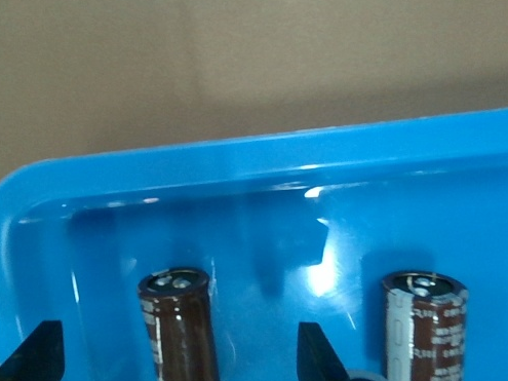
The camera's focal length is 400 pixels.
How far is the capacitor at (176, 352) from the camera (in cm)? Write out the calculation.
Real span ≈ 2.5 cm
Opposite edges: (153, 355), (215, 348)
Span in the image = √((215 − 153)² + (355 − 348)²) = 62 px
Distance = focal length × real span ÷ span in the image = 400 × 2.5 ÷ 62 = 16.1 cm
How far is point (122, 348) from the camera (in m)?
0.18
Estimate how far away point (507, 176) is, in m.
0.16
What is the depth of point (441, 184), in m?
0.16
